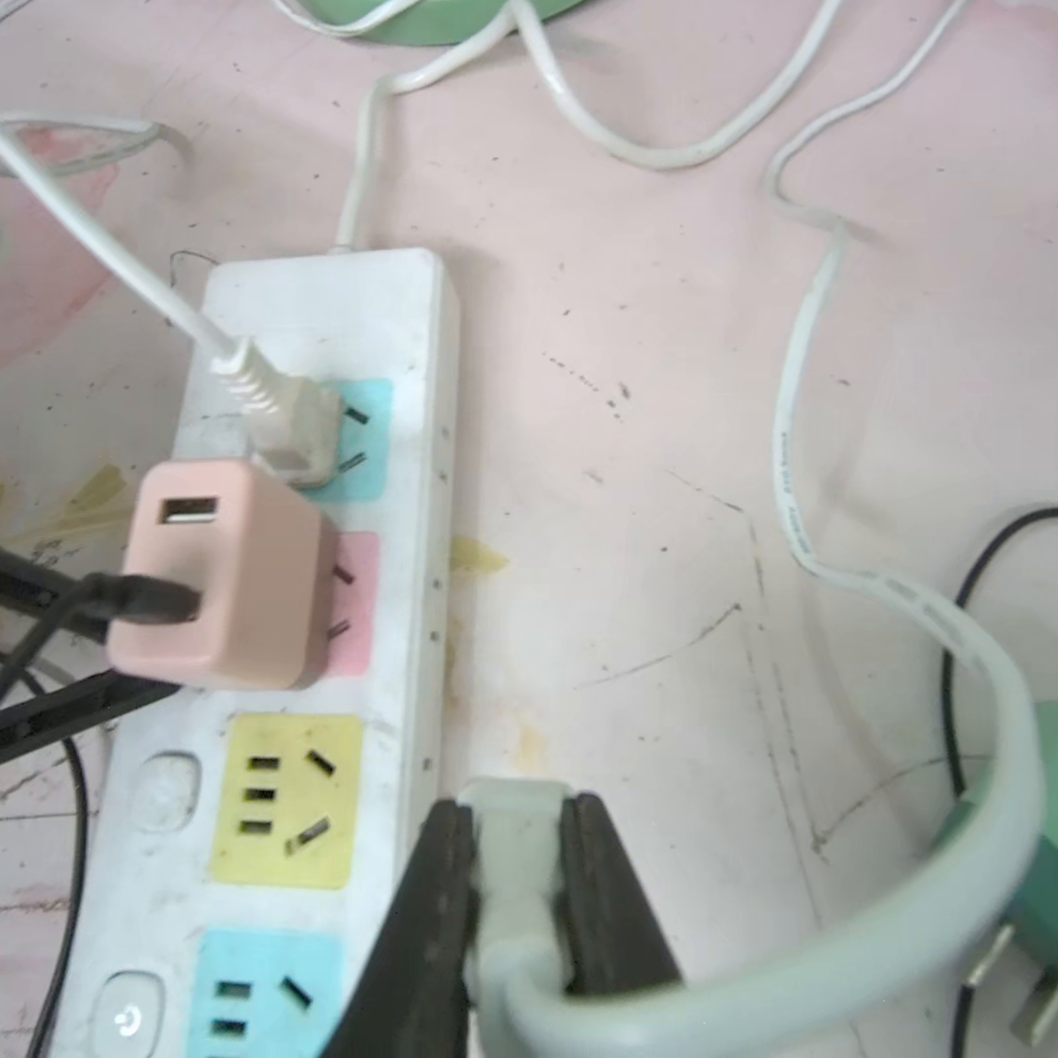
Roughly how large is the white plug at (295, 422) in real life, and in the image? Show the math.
Real span ~ 4.0 cm
Edge pixels: (256, 346), (327, 482)
Span in pixels = sqrt((327 - 256)**2 + (482 - 346)**2) = 153 px
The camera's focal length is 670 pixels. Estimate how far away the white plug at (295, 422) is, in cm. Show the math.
Depth = focal length * real span / span in pixels = 670 * 4.0 / 153 = 17.5 cm
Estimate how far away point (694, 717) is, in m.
0.177
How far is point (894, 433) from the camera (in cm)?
19.6
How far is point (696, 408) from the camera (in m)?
0.207
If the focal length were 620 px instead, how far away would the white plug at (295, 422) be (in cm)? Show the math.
Depth = focal length * real span / span in pixels = 620 * 4.0 / 153 = 16.2 cm
